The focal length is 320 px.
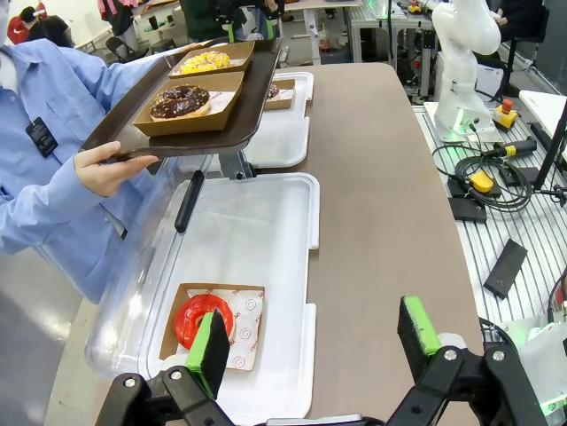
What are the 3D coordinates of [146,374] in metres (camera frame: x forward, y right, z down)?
(0.403, -0.188, 0.222)

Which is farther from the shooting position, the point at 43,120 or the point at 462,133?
the point at 462,133

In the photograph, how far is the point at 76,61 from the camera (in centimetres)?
53.7

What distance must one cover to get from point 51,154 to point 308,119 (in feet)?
2.059

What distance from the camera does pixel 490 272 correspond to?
0.651 meters

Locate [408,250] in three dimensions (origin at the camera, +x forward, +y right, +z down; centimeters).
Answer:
(53.2, 23.2, 5.4)

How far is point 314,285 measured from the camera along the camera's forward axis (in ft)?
1.630

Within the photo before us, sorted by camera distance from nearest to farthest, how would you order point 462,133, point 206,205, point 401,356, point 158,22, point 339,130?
point 401,356 < point 206,205 < point 339,130 < point 462,133 < point 158,22

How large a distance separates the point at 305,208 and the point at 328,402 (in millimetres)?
343

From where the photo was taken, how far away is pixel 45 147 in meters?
0.458

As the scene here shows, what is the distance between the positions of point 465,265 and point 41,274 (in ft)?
6.955

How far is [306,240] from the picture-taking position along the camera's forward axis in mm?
541

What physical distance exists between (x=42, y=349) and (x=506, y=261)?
78.08 inches

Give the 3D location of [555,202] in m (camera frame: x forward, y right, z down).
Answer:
(0.763, 0.904, -0.056)

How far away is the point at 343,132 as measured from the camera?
2.585 feet

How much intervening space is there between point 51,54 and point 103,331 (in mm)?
534

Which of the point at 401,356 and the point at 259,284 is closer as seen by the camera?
the point at 401,356

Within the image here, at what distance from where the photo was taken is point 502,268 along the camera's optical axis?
2.123ft

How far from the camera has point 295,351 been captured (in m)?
0.419

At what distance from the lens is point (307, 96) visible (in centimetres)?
91.4

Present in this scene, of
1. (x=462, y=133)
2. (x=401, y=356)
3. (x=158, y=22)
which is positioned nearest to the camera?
(x=401, y=356)

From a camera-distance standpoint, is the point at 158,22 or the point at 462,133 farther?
the point at 158,22

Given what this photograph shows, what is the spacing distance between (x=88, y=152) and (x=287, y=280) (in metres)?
0.352
